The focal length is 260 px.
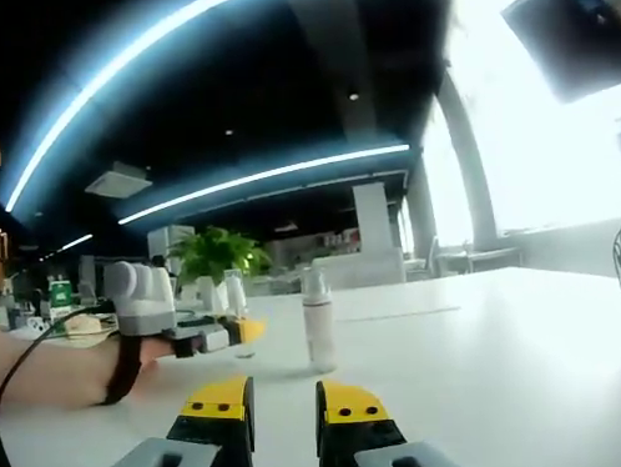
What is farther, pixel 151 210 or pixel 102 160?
pixel 151 210

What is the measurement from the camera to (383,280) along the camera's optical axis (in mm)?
1194

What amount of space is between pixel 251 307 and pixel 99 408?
29.15 inches

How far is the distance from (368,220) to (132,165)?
4.018 metres

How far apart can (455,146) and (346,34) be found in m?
1.560

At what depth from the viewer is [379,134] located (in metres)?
3.545

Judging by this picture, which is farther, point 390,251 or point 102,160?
point 102,160

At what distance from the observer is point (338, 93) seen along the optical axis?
262.5 cm

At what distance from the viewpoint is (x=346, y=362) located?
30.1 cm

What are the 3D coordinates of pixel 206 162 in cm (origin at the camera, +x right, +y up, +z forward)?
(-145.2, 102.2, 346.5)

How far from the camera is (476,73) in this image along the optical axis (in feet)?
4.901

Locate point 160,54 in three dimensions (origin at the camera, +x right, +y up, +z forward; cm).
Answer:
(-121.7, 155.6, 159.1)

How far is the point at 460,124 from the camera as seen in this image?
7.013 feet

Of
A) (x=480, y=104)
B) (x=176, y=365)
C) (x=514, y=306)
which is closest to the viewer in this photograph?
(x=176, y=365)

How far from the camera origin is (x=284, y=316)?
26.84 inches

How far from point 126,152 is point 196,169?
109.6 cm

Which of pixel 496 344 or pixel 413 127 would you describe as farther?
pixel 413 127

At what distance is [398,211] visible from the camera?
525.5 cm

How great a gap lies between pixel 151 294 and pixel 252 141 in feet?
10.990

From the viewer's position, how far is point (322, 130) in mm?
3305

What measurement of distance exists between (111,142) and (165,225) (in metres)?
2.658

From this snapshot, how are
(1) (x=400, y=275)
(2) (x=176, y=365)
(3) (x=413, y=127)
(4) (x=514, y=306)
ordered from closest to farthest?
(2) (x=176, y=365)
(4) (x=514, y=306)
(1) (x=400, y=275)
(3) (x=413, y=127)

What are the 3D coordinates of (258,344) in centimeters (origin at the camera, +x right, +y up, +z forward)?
(-8.9, -19.1, 42.7)
